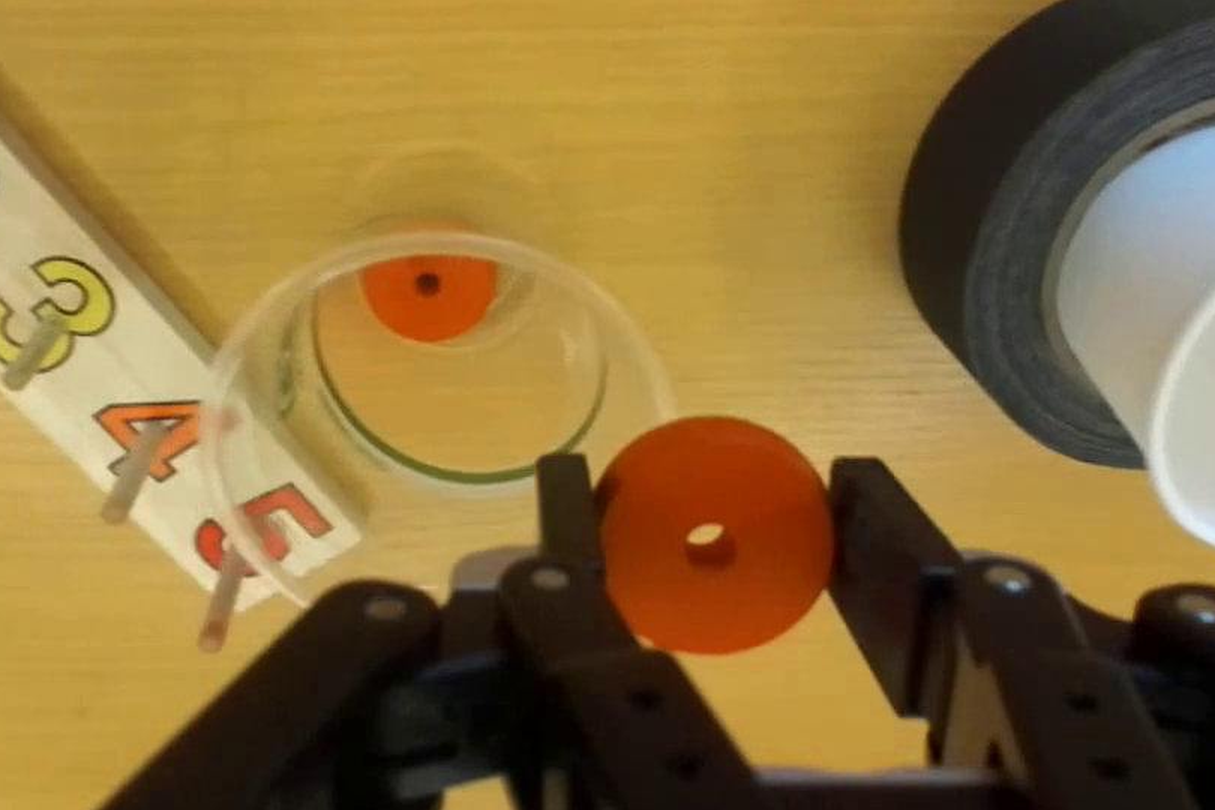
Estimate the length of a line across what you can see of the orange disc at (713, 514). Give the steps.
Actual size ~ 3.6 cm
Endpoints: (701, 415), (732, 653)
Apparent size = sqrt((732 - 701)**2 + (653 - 415)**2) = 240 px
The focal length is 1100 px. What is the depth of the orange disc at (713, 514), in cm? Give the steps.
Depth = focal length * actual size / apparent size = 1100 * 3.6 / 240 = 16.5 cm
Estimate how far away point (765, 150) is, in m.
0.302
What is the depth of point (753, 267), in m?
0.319
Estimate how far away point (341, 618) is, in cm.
11.6
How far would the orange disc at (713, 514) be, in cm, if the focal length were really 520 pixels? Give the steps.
Depth = focal length * actual size / apparent size = 520 * 3.6 / 240 = 7.8 cm
